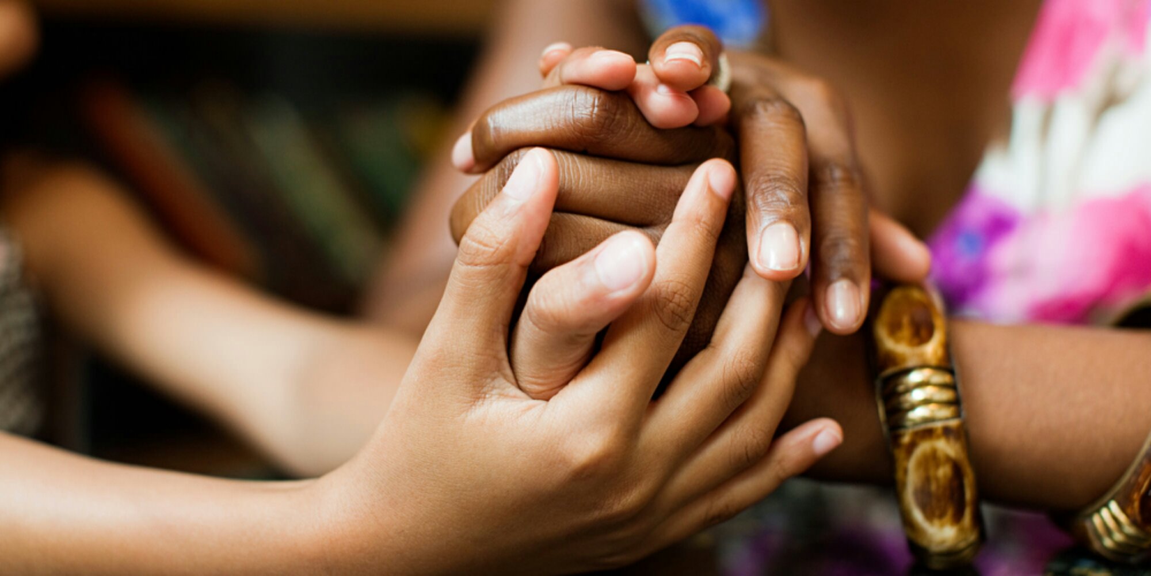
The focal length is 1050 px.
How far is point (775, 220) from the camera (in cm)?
25.9
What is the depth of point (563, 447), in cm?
24.2
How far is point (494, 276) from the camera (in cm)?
24.1
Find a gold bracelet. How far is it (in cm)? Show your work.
Location: (924, 428)
Edges: (901, 285), (949, 567)
Span in pixels = sqrt((949 - 901)**2 + (567 - 285)**2) = 286 px
Physical span ~ 7.6 cm
Depth = focal length * physical span / span in pixels = 1050 * 7.6 / 286 = 27.9 cm
